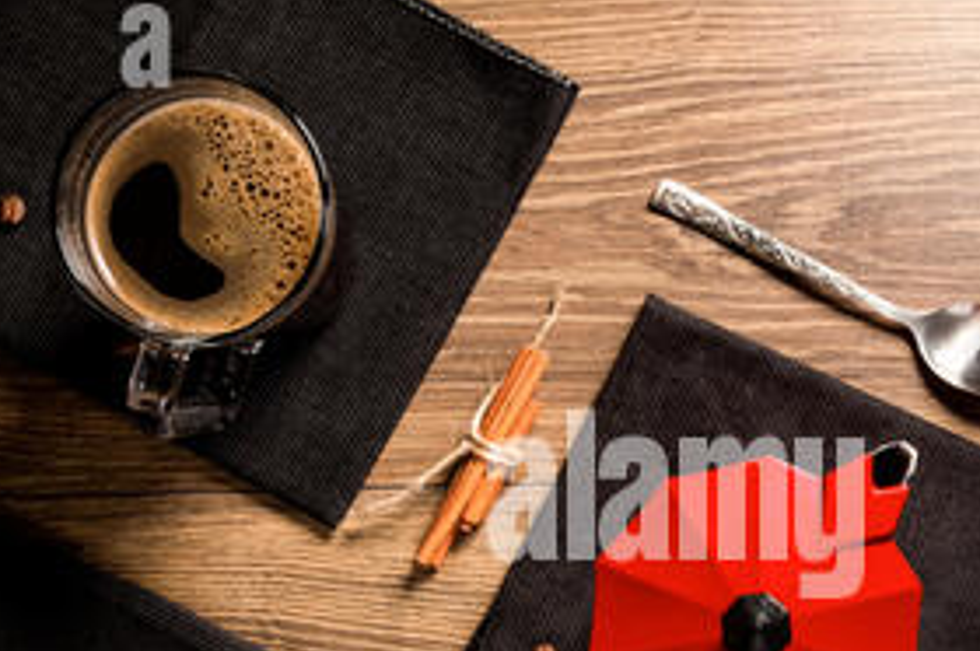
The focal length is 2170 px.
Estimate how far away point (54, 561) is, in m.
0.688
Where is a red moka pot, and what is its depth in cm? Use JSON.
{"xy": [750, 635], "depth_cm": 59.5}
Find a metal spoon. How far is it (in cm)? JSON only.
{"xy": [936, 334], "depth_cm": 69.5}
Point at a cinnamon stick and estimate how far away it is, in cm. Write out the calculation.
Position in the image: (474, 463)
Edge pixels: (421, 568), (537, 348)
Span in the image = sqrt((537 - 421)**2 + (568 - 348)**2) = 249 px
Physical span ~ 7.9 cm
Distance from the camera = focal length * physical span / span in the image = 2170 * 7.9 / 249 = 68.8 cm
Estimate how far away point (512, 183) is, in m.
0.690
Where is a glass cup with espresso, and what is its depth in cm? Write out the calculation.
Position in the image: (197, 236)
Edge pixels: (194, 78), (197, 432)
Span in the image = sqrt((197 - 194)**2 + (432 - 78)**2) = 354 px
Physical span ~ 10.6 cm
Distance from the camera = focal length * physical span / span in the image = 2170 * 10.6 / 354 = 65.0 cm
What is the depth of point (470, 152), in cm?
68.9
